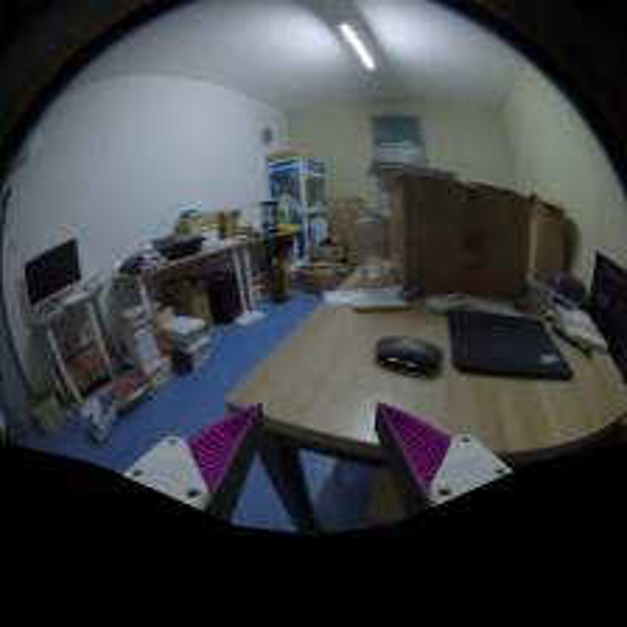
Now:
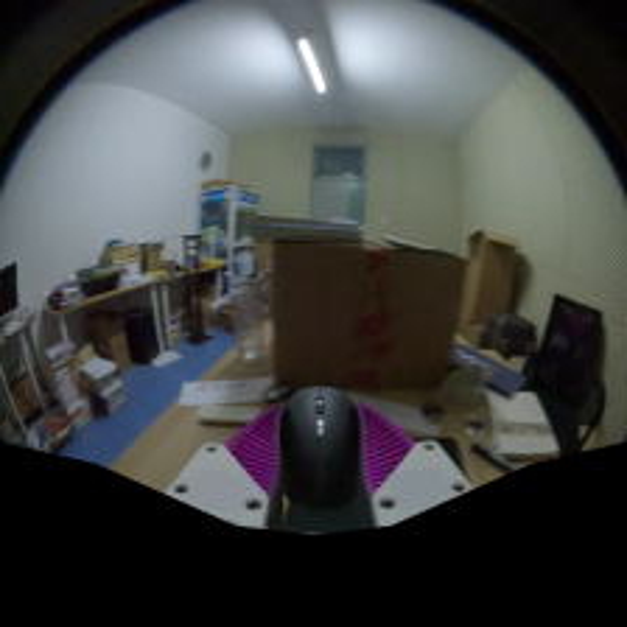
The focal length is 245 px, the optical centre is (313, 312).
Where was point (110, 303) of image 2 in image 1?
[190, 268]
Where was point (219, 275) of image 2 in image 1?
[295, 240]
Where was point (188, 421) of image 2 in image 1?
[343, 312]
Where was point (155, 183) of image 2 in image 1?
[221, 158]
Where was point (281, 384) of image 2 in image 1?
[411, 287]
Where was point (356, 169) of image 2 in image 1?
[414, 136]
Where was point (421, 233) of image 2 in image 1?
hidden
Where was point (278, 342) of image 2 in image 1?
[408, 252]
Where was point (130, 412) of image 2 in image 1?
[217, 366]
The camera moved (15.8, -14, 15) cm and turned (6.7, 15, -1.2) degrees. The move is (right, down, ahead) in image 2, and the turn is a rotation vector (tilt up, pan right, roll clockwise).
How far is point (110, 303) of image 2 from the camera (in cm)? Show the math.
In image 1: (190, 268)
Lens distortion: too large to triangulate
Depth ≈ 174.5 cm
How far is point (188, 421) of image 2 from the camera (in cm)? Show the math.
In image 1: (343, 312)
Lens distortion: too large to triangulate
Depth ≈ 37.8 cm
